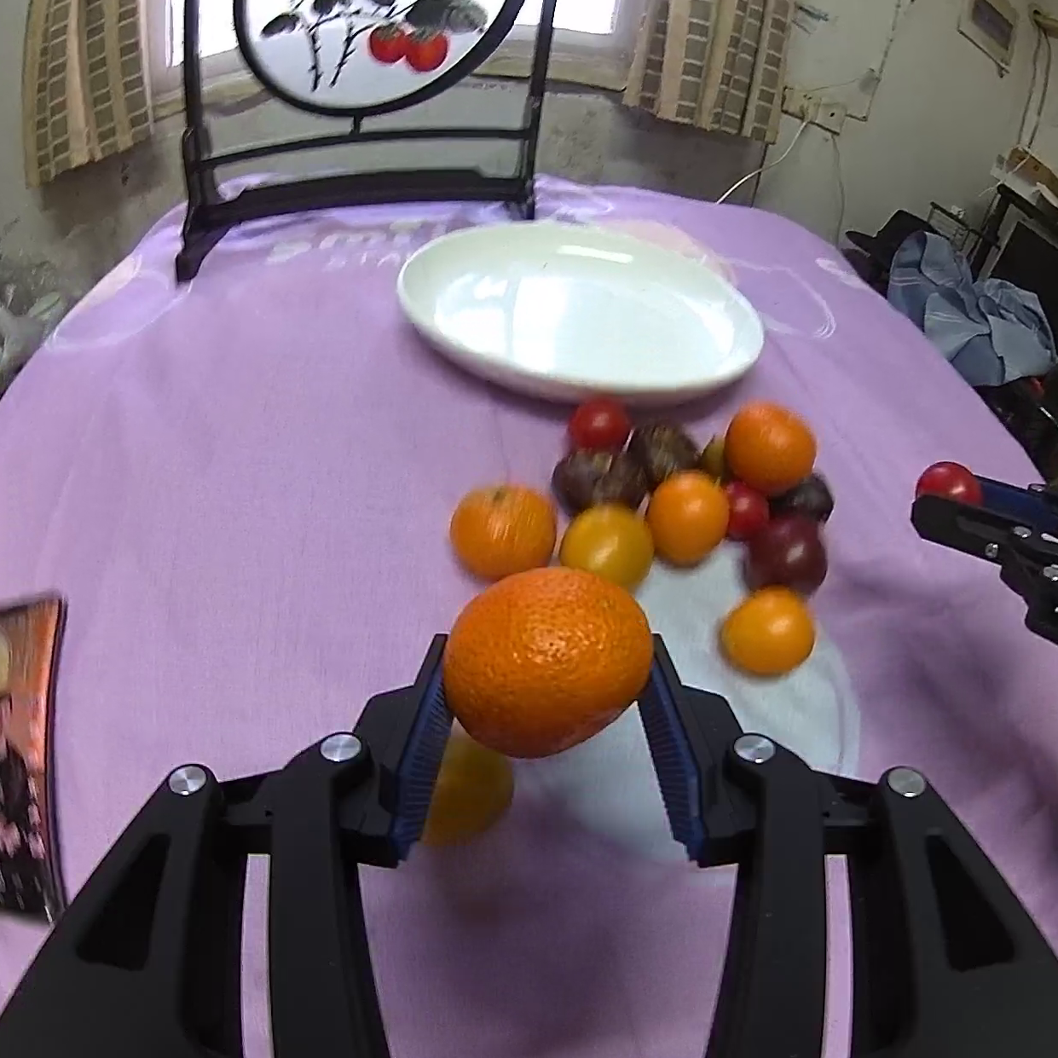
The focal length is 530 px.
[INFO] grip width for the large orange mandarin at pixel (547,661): 4.2 cm
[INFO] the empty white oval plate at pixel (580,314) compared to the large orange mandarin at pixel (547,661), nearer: The large orange mandarin
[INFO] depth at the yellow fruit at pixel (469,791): 13.5 cm
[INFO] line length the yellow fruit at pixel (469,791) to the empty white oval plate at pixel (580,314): 32.4 cm
